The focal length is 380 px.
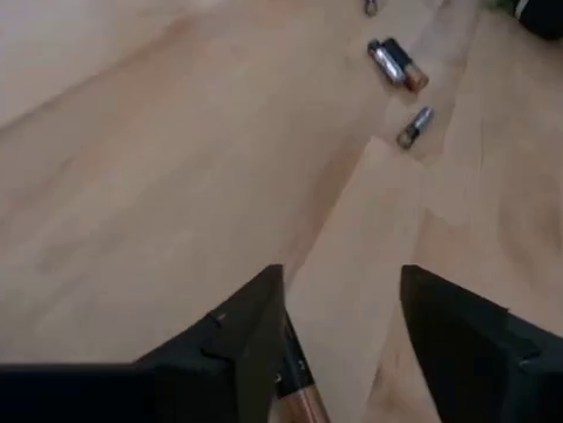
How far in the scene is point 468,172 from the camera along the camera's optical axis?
0.240 metres

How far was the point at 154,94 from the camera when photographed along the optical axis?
0.667 ft

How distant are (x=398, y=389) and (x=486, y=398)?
0.091m

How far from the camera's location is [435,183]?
0.224 meters

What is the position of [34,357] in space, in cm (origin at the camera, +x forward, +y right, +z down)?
(12.3, -7.7, 4.6)

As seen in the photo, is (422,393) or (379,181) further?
(379,181)

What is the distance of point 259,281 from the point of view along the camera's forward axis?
9.3cm

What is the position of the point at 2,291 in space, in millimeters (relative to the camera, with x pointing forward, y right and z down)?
(131, -92, 27)

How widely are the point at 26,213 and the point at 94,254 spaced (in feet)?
0.100

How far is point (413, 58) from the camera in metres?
0.310

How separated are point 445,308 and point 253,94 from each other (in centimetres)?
18.1

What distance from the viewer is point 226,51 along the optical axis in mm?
243

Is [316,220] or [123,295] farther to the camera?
[316,220]

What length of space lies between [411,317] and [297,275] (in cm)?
7.3

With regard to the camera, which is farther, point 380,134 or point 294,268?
point 380,134

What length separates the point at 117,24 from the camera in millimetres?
229

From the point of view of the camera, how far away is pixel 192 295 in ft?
0.481

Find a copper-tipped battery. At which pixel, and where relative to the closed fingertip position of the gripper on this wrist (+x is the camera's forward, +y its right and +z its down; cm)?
[296, 394], offset (1.8, -1.3, 4.1)
